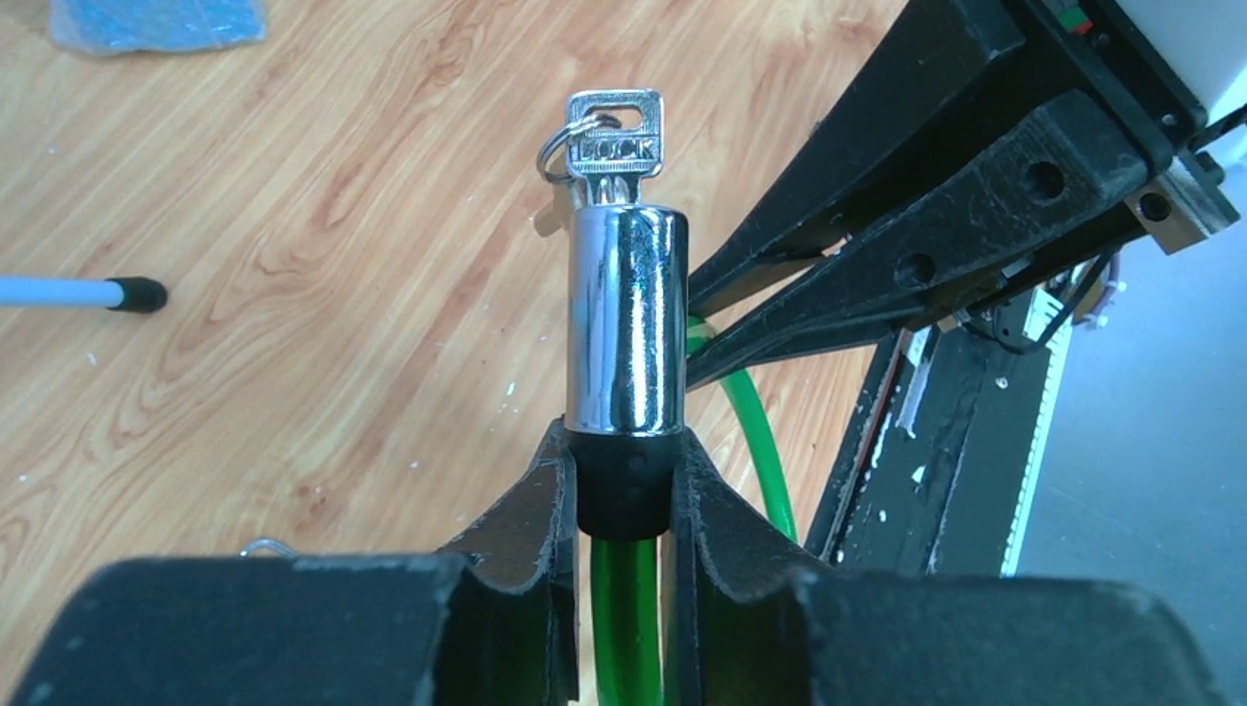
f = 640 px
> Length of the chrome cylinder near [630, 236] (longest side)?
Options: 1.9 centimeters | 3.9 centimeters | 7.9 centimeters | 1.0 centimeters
3.9 centimeters
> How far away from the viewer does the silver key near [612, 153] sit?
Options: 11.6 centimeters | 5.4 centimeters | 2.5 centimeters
11.6 centimeters
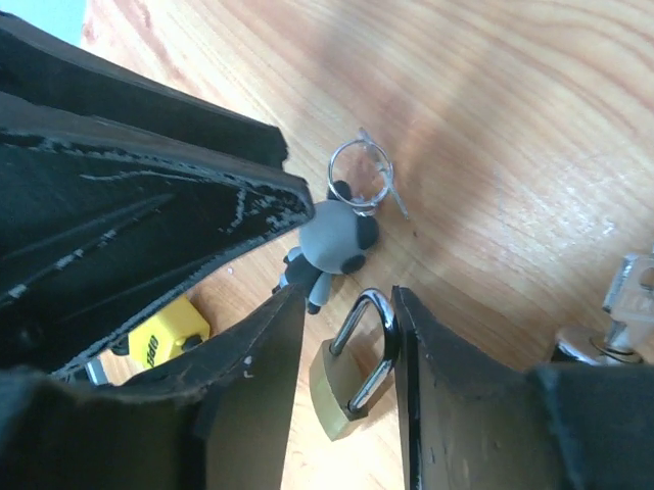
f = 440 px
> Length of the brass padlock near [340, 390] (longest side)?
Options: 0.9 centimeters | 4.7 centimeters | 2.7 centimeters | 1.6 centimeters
4.7 centimeters
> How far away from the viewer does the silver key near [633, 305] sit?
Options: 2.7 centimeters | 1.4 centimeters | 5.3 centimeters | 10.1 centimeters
10.1 centimeters
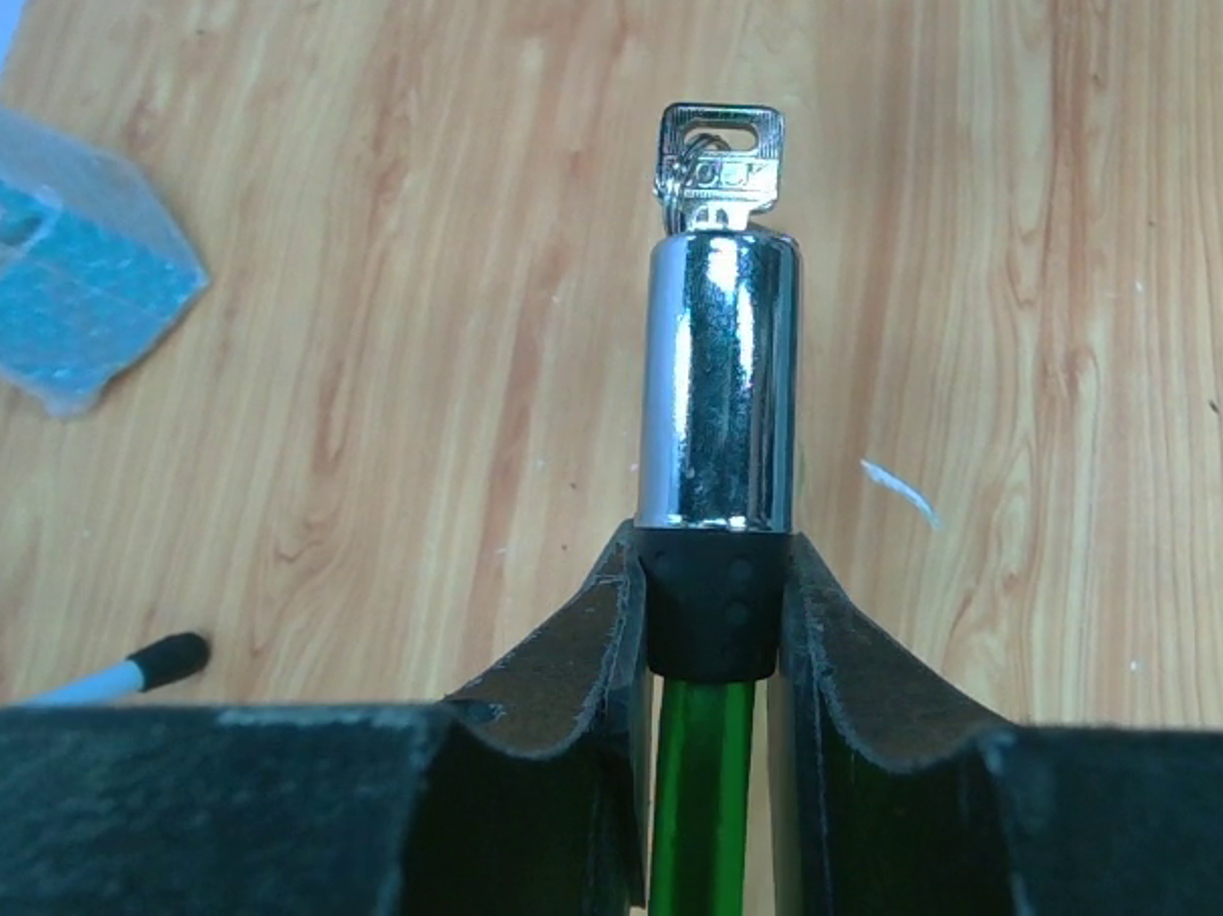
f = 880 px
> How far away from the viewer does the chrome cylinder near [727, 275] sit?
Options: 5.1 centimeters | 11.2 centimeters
11.2 centimeters
